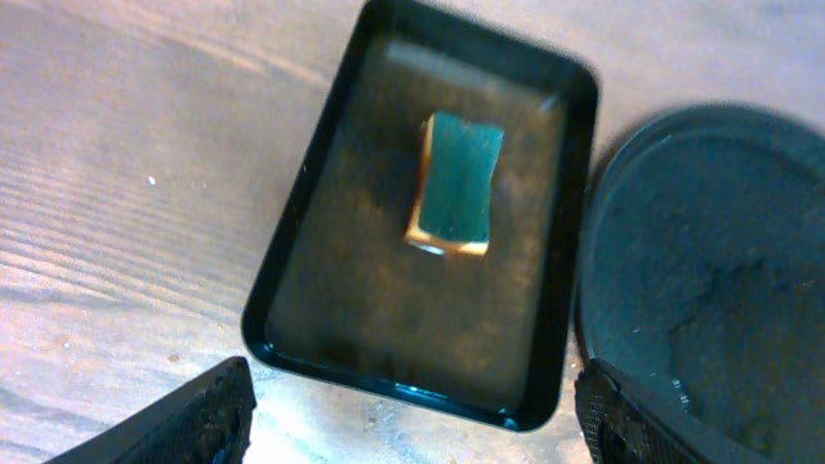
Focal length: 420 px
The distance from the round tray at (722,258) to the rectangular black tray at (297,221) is 13.3 inches.
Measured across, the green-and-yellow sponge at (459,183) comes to 1.9 inches.
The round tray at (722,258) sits 13.4 inches from the camera.
